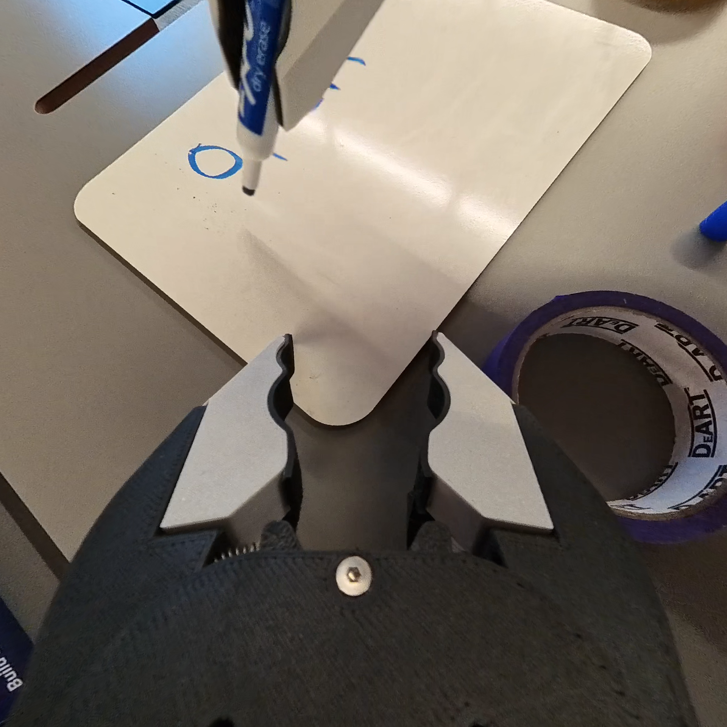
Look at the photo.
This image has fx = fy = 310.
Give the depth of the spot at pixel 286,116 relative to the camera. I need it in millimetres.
~123mm
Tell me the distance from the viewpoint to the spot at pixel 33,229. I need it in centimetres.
~18.9cm
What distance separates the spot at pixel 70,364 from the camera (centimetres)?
~16.1cm
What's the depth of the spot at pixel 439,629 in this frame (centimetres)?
~4.4cm
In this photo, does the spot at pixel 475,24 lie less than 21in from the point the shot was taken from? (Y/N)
Y
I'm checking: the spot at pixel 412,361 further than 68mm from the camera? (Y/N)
Y
